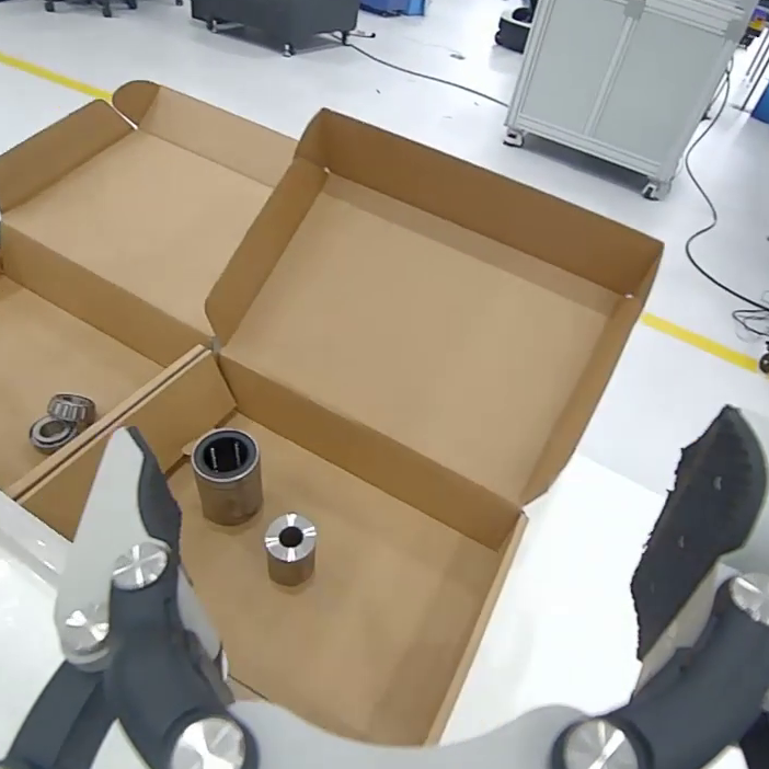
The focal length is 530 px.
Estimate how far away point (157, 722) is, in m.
0.065
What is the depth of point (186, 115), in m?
0.619
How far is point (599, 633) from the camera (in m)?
0.431
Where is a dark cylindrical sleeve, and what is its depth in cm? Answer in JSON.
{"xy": [228, 477], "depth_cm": 38.8}
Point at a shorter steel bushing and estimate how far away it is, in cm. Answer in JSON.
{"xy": [291, 546], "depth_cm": 40.2}
